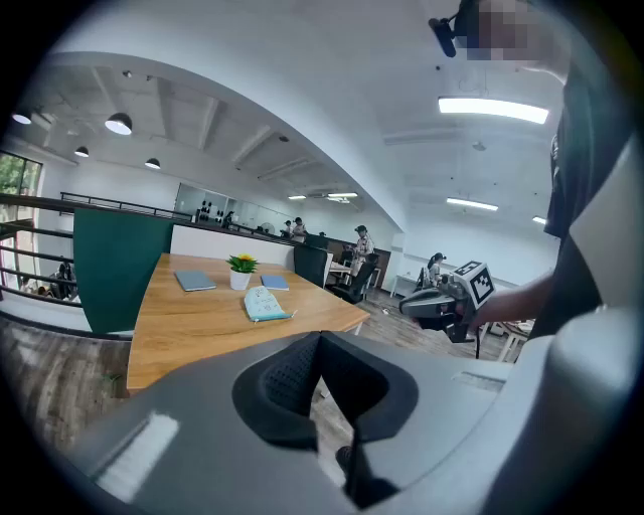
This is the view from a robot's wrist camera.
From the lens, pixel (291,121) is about 1.2 metres away.
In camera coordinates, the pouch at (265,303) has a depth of 0.6 metres.
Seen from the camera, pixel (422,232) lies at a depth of 4.2 metres.
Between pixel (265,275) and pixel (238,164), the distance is 6.0 metres.
